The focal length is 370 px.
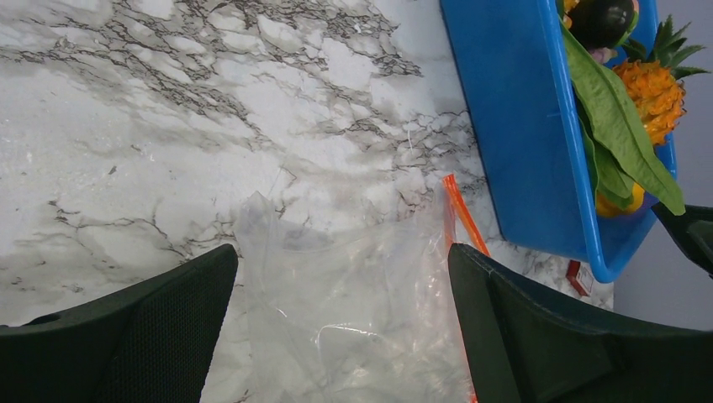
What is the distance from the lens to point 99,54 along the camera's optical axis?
0.224m

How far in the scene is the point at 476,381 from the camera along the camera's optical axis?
121 mm

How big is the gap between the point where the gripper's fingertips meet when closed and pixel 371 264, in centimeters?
20.6

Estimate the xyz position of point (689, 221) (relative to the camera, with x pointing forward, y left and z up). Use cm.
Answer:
(38.5, -35.2, -1.6)

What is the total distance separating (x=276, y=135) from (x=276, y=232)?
78 mm

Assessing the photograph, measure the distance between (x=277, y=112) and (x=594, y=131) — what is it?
28.7 cm

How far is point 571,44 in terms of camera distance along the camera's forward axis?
1.117 feet

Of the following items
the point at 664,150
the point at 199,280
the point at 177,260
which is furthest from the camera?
the point at 664,150

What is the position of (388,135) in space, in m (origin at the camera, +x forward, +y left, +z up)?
(0.366, -0.029, 0.071)

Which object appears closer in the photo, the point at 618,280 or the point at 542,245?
the point at 542,245

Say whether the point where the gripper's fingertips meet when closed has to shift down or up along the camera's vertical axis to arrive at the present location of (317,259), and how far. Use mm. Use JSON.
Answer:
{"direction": "down", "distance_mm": 28}

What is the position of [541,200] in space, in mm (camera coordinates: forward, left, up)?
(400, -201, 6)

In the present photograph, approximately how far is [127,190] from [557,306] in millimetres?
248

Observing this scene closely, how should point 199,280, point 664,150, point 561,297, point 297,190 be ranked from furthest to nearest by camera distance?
point 664,150 → point 297,190 → point 199,280 → point 561,297

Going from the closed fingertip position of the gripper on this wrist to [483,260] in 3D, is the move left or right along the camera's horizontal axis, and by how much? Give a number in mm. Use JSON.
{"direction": "right", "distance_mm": 49}

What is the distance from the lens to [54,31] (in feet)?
0.694

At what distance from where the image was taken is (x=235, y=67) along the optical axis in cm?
27.5

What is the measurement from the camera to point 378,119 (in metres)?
0.358

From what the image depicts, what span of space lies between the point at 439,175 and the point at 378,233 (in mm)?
107

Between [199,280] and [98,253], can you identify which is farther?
[98,253]

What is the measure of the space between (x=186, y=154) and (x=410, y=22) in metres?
0.272

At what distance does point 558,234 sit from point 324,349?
278 mm

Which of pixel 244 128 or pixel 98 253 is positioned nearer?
pixel 98 253

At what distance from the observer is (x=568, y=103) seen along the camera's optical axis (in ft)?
1.079

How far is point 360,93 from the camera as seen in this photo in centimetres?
34.5

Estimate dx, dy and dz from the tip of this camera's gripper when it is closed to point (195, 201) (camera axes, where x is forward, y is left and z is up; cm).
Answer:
(10.8, 10.9, 2.1)

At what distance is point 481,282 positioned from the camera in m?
0.115
